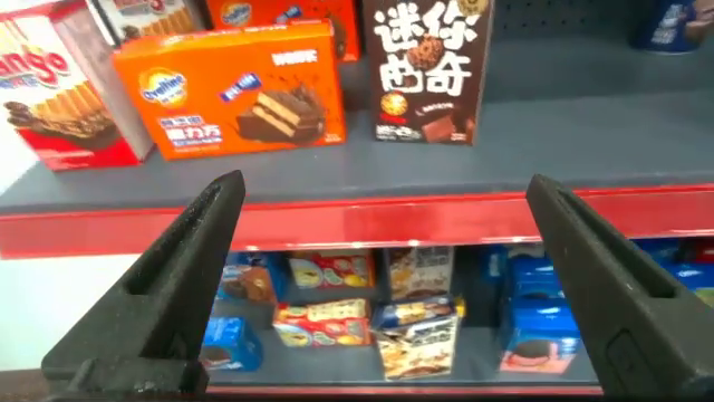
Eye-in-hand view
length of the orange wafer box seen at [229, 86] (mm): 175
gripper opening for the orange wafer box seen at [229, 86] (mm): 103
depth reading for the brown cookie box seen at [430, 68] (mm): 282
